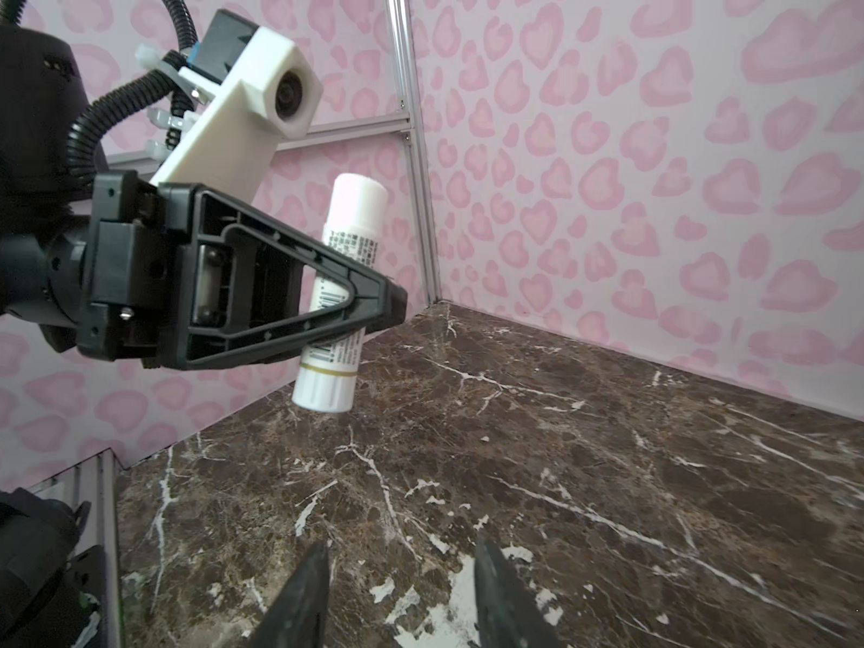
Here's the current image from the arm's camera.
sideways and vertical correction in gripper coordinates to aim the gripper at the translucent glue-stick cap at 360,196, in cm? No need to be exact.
1 cm left, 6 cm up
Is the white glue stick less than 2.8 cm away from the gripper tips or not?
No
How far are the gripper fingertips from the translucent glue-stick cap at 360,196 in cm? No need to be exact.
Approximately 11 cm
